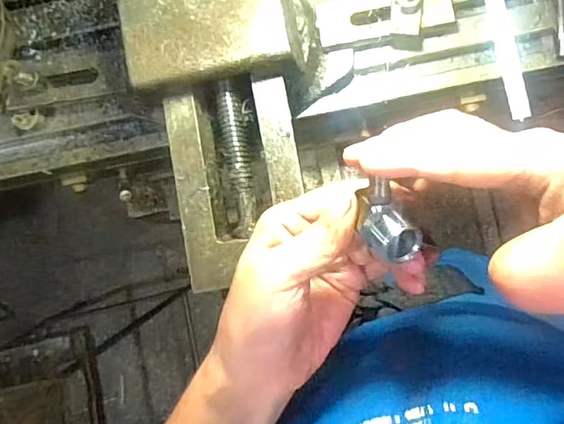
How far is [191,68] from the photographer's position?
36.6cm

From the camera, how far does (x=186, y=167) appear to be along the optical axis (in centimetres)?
39.6

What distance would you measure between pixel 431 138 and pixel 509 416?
0.461 ft

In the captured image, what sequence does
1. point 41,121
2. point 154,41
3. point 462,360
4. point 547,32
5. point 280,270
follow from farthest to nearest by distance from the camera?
point 41,121
point 547,32
point 154,41
point 462,360
point 280,270

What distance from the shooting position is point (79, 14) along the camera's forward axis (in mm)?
504

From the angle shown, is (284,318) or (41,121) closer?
(284,318)

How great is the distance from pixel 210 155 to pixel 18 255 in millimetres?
1253

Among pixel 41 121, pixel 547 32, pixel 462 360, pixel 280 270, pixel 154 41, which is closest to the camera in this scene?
pixel 280 270

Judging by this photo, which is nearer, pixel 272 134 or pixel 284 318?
pixel 284 318

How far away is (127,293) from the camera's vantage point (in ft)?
4.657

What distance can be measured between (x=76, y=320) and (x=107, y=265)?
19.7 centimetres

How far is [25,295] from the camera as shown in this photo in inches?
58.40

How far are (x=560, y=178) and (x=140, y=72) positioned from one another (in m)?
0.284

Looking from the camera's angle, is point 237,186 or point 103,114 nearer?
point 237,186

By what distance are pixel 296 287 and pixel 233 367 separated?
0.052 metres

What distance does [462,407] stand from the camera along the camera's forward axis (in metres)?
0.267

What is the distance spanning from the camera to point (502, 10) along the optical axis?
0.438 meters

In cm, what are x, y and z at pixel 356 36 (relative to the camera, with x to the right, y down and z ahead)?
(6.5, -15.4, 43.6)

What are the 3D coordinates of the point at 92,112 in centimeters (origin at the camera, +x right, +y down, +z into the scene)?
(-18.2, -9.8, 50.9)

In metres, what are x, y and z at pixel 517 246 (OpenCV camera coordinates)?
(0.097, 0.013, 0.209)

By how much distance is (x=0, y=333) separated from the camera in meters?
1.530

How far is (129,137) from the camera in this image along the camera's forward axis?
510 mm

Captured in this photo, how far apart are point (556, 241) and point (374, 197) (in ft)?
0.264
